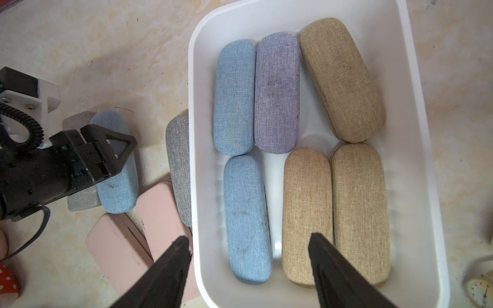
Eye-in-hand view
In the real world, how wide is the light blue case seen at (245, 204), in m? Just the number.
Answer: 0.059
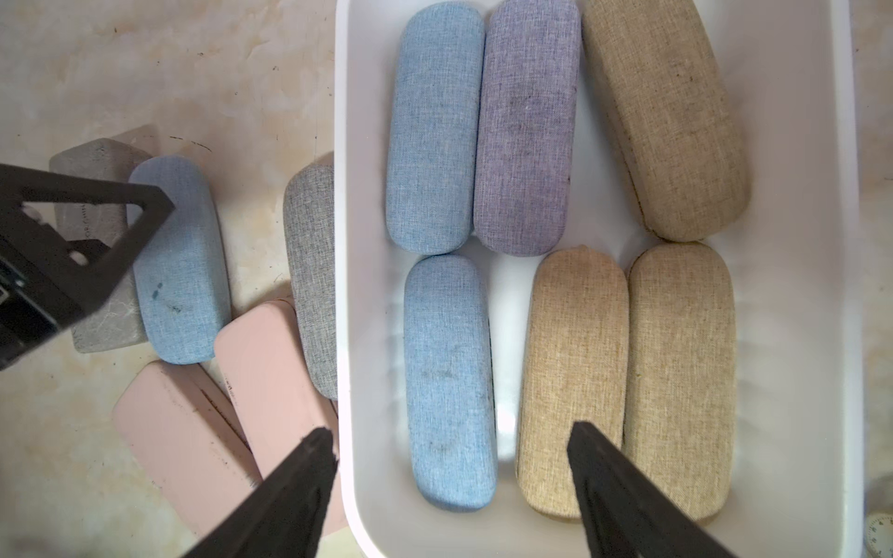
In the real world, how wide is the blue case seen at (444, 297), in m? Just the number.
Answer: 0.058
